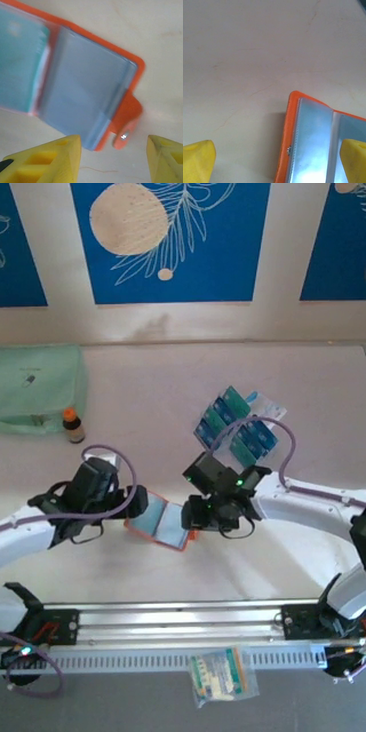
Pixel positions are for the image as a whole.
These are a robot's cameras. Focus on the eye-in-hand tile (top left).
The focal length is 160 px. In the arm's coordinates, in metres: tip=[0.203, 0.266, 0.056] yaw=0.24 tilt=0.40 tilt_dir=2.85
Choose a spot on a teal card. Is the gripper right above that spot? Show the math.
Teal card: pixel (9, 61)
Where the gripper would land: (131, 112)
Gap right in the image ~ -0.104 m
Gap up in the image ~ 0.041 m
Image right, in the arm's axes = (cos(yaw), sin(yaw)) = (cos(0.24), sin(0.24)) = (0.971, 0.238)
Image up, in the arm's axes = (-sin(yaw), cos(yaw)) = (-0.238, 0.971)
Move = gap right * image right + gap up * image up = -0.104 * (0.971, 0.238) + 0.041 * (-0.238, 0.971) = (-0.111, 0.015) m
New position = tip + move = (0.203, 0.266) + (-0.111, 0.015) = (0.092, 0.281) m
Distance to move = sqrt((-0.111)**2 + 0.015**2) = 0.112 m
Lined up (within 0.02 m)? 0.112 >= 0.02, so no
